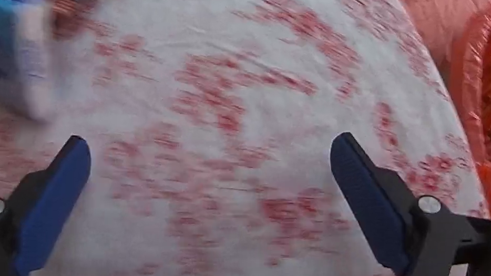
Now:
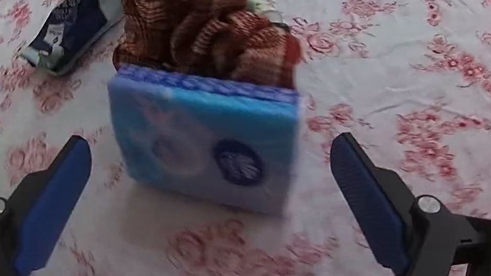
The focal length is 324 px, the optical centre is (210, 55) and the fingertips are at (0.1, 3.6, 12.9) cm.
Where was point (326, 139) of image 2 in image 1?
[105, 63]
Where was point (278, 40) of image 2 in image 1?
out of view
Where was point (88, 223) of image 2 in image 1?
out of view
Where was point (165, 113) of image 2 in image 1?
out of view
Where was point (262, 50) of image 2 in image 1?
out of view
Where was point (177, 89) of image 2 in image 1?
out of view
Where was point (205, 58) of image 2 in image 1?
out of view
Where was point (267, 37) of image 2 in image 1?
out of view
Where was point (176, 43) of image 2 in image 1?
out of view
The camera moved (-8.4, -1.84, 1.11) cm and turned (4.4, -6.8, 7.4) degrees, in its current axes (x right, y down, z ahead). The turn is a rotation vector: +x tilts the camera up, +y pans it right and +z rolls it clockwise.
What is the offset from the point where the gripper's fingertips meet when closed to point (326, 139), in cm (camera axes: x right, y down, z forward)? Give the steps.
In image 1: (105, 63)
Lens distortion: significant, but it mostly cancels in the depth
With the camera's turn undone = (105, 63) rotated by (-4.4, 6.8, -7.4) degrees = (149, 98)
Shift in x = 149 − 326 = -177 px
Pixels from centre = 149 − 210 = -61 px
Depth = (focal length × move right − pixels from centre × move ahead) / shift = (324 × (-8.4) − (-61) × 1.11) / (-177) = (-2721.6 − (-67.71)) / (-177) = -2653.89 / (-177) = 15.0 cm
Right of the camera ≈ 5.7 cm
Down from the camera ≈ 4.2 cm
Offset = (right, down, depth) − fingertips = (5.7, 4.2, 15.0) − (0.1, 3.6, 12.9) = (5.6, 0.6, 2.1) cm
Between the fingers? no
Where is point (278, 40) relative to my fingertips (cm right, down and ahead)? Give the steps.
In image 1: out of view, so can't triangulate
Depth ≈ 12.1 cm
Right of the camera = (x − centre x) × depth / focal length = (278 − 210) × 12.1 / 324 = 2.5 cm
Down from the camera = (y − centre y) × depth / focal length = (40 − 55) × 12.1 / 324 = -0.6 cm
Offset = (right, down, depth) − fingertips = (2.5, -0.6, 12.1) − (0.1, 3.6, 12.9) = (2.4, -4.2, -0.8) cm
Between the fingers? no
